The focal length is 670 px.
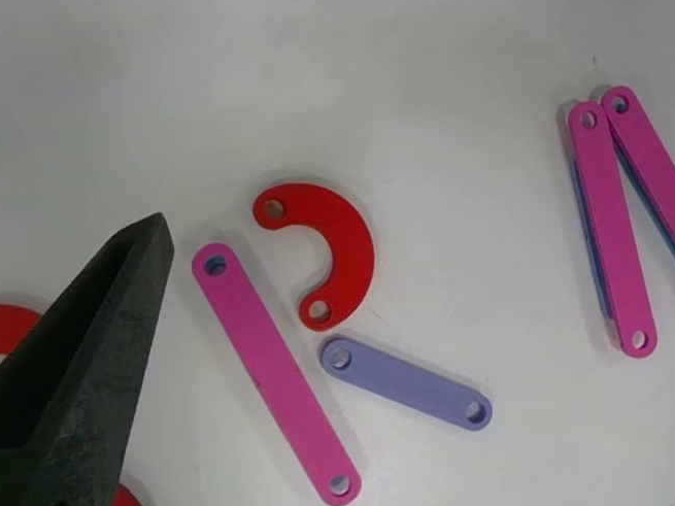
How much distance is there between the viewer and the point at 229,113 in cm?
30.4

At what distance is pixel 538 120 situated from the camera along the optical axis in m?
0.327

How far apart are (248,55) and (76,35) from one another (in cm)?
7.3

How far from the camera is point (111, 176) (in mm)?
296

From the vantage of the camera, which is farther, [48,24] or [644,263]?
[644,263]

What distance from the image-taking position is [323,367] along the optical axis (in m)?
0.304

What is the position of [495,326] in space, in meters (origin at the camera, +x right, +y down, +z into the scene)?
(0.078, 0.036, 0.321)

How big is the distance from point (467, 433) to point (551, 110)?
165 millimetres

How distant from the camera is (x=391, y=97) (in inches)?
12.42

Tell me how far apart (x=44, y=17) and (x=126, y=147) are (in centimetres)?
6.5

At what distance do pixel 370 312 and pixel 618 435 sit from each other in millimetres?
146

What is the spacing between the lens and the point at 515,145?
1.065 feet

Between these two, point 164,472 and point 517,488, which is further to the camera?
point 517,488

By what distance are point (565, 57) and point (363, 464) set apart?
0.735 feet

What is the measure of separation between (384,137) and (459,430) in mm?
145

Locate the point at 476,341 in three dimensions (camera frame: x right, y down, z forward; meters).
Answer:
(0.068, 0.043, 0.319)

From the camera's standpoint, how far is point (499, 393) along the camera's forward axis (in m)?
0.320

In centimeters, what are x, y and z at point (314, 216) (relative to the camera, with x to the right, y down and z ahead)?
(-1.0, -1.6, 30.3)

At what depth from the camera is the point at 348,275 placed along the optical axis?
0.304 metres

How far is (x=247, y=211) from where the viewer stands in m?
0.304
